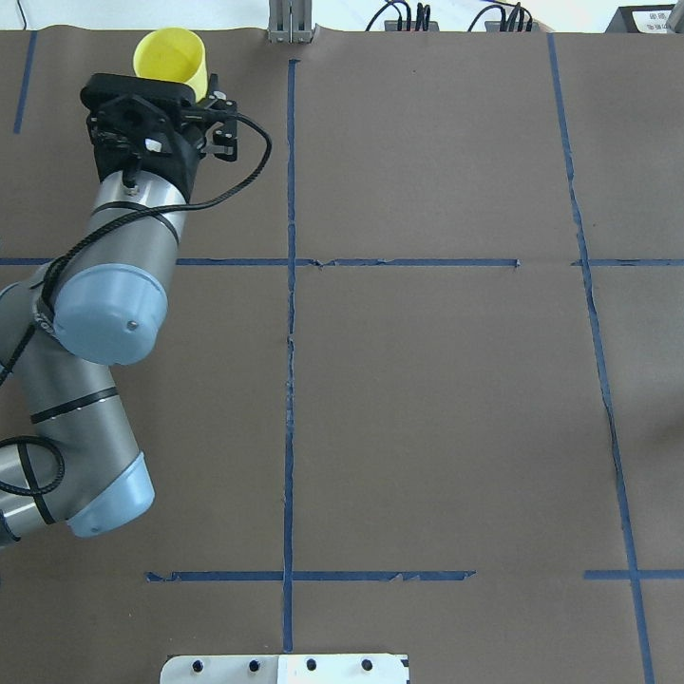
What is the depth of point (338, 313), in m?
0.870
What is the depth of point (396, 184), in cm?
94.1
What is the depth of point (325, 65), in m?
1.021
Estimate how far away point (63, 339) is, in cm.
50.0
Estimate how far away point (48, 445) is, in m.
0.544
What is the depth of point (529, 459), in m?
0.805
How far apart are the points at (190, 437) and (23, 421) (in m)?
0.209
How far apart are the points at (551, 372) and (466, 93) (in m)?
0.443
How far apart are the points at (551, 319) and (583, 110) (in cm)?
34.8
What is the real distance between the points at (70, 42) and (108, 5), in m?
0.234
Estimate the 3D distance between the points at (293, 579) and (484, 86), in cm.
75.6
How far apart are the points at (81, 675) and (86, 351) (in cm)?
41.3
